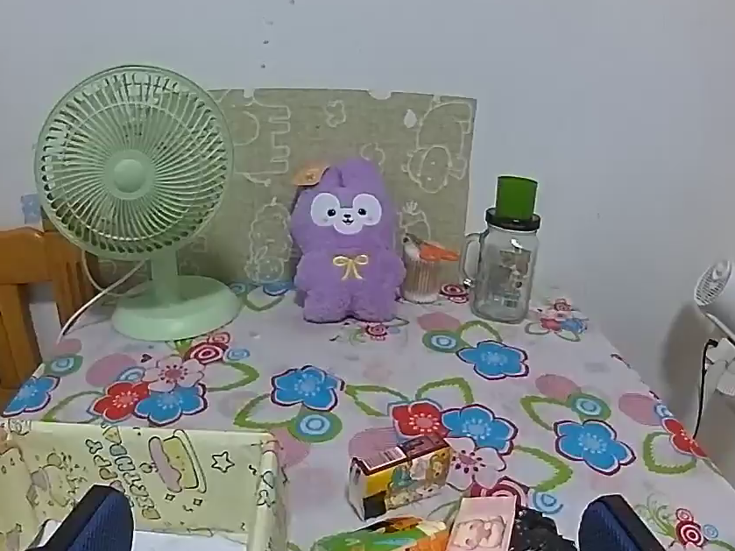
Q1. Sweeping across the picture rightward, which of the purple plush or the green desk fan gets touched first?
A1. The green desk fan

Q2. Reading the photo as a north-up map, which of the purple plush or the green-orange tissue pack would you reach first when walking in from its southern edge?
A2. The green-orange tissue pack

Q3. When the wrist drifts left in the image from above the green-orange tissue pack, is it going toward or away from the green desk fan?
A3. Toward

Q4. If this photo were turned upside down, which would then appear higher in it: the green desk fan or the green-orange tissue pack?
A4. The green-orange tissue pack

